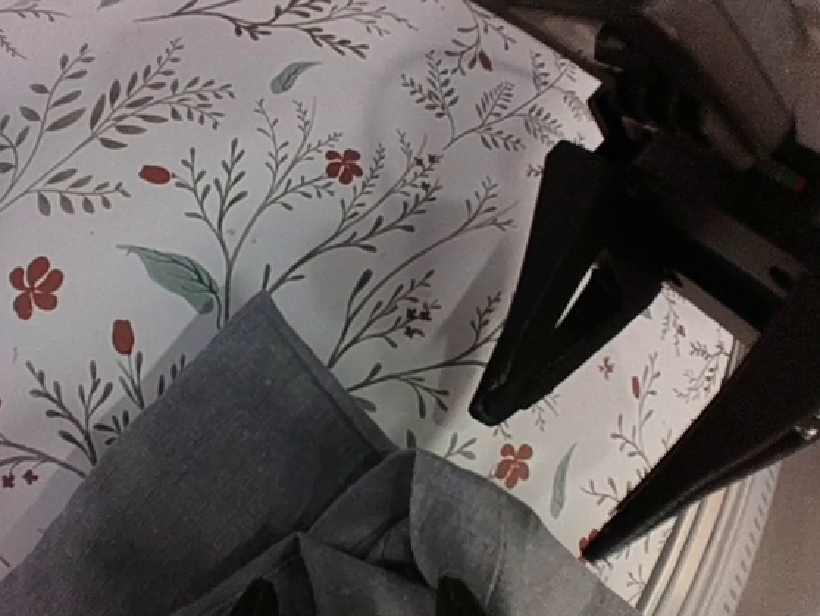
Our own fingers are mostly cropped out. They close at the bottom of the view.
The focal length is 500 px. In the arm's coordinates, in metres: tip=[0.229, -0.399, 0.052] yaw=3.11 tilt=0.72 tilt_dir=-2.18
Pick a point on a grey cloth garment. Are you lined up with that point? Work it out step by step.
Grey cloth garment: pixel (253, 474)
Where the gripper would land, going straight down: (338, 586)
Gap right in the image ≈ -0.014 m
Gap up in the image ≈ 0.025 m
Image right, in the arm's axes = (cos(yaw), sin(yaw)) = (cos(3.11), sin(3.11)) = (-1.000, 0.032)
Image up, in the arm's axes = (-sin(yaw), cos(yaw)) = (-0.032, -1.000)
Move = gap right × image right + gap up × image up = -0.014 × (-1.000, 0.032) + 0.025 × (-0.032, -1.000) = (0.013, -0.025) m
New position = tip + move = (0.229, -0.399) + (0.013, -0.025) = (0.242, -0.424) m
Length of the move = √(0.013² + (-0.025)²) = 0.028 m
Lined up (within 0.02 m)? 0.028 ≥ 0.02, so no
